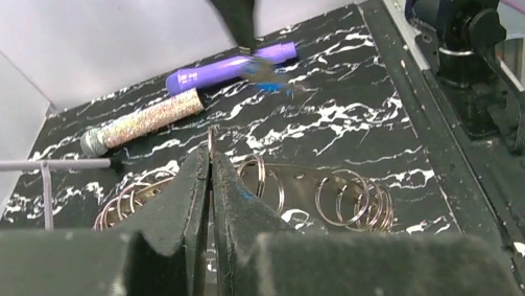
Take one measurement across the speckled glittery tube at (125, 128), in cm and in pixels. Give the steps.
Actual size ≈ 22.1 cm
Opposite edges: (83, 147), (199, 97)
Apparent size = √((199 − 83)² + (147 − 97)²) = 126 px
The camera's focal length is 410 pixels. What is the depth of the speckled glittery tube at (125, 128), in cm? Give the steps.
Distance from the camera = focal length × actual size / apparent size = 410 × 22.1 / 126 = 71.9 cm
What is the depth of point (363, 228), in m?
0.43
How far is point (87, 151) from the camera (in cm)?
71.0
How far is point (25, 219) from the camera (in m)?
0.71
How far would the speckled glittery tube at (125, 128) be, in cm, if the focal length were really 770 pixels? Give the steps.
Distance from the camera = focal length × actual size / apparent size = 770 × 22.1 / 126 = 135.1 cm
